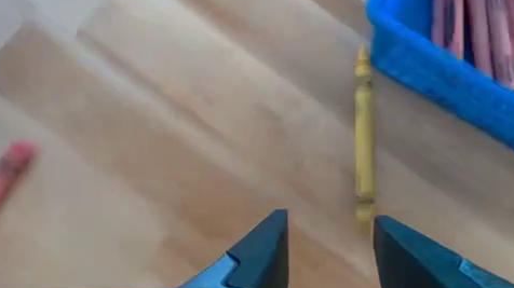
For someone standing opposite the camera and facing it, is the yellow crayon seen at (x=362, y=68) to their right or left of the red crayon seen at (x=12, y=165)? left
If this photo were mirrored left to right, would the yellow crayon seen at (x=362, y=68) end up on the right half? no
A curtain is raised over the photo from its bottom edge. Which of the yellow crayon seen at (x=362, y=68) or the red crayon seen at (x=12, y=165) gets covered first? the red crayon
